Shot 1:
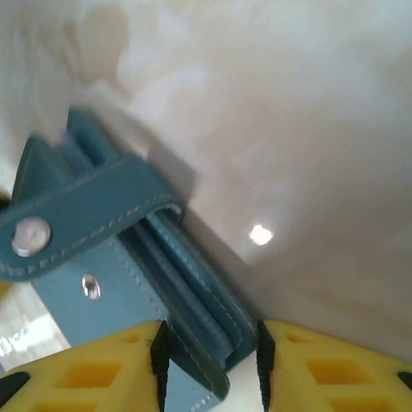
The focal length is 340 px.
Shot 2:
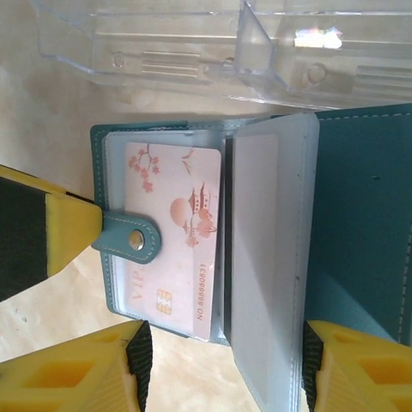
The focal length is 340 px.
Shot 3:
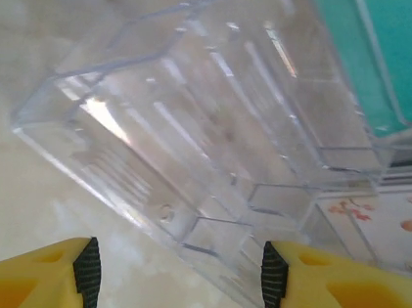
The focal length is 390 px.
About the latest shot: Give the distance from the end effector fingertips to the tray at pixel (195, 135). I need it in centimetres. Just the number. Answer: 9.3
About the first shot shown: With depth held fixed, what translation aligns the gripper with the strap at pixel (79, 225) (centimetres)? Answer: left by 3.5 and up by 3.1
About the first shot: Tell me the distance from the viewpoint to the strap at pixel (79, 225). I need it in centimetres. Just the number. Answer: 8.8
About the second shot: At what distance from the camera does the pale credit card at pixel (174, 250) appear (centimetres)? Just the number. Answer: 15.4
